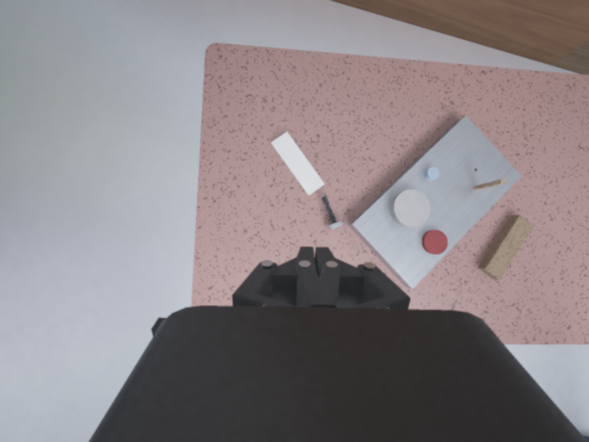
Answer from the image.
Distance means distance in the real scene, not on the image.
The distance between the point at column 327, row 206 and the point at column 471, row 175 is 8 inches.
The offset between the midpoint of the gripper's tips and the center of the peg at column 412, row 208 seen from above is 6 inches.
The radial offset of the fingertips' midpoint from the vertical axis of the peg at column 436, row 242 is 7 inches.
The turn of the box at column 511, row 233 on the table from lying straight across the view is 53°.
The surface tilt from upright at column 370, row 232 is 90°.
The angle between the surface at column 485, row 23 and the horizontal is 90°.
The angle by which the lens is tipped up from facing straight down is 6°.
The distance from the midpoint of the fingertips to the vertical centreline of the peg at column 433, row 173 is 8 inches.
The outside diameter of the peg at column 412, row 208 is 2 inches.
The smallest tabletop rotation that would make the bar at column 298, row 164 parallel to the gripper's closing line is 53°.
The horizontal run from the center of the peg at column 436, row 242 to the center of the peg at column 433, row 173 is 3 inches.
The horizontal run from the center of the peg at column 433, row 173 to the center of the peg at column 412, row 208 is 2 inches.
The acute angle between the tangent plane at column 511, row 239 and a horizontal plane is 0°.
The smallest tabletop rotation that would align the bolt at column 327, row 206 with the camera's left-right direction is 68°.
